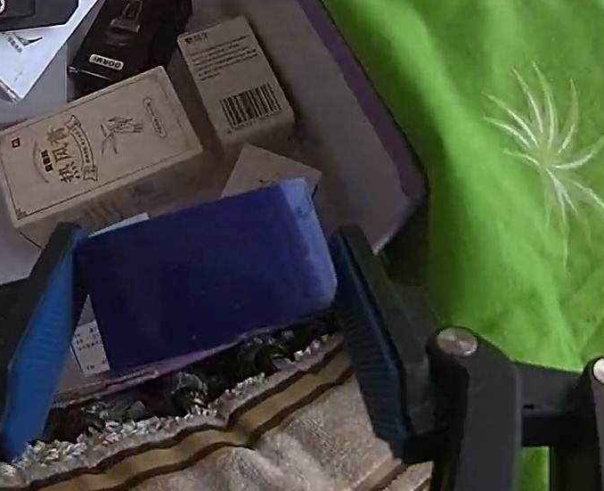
(1) depth from camera for the dark blue box at (201, 271)
Answer in cm.
Solution: Maybe 10.3 cm.
(2) depth from camera for the black box at (131, 18)
Answer in cm.
Solution: Maybe 26.9 cm.
(3) depth from camera for the green cartoon blanket at (601, 70)
Answer in cm.
Solution: Maybe 20.5 cm.
(4) depth from camera for the barcode box at (237, 80)
Answer in cm.
Solution: Maybe 26.5 cm.
(5) depth from camera for point (79, 168)
Answer in cm.
Solution: Maybe 23.4 cm.
(6) depth from camera for point (156, 175)
Answer in cm.
Solution: Maybe 24.2 cm.
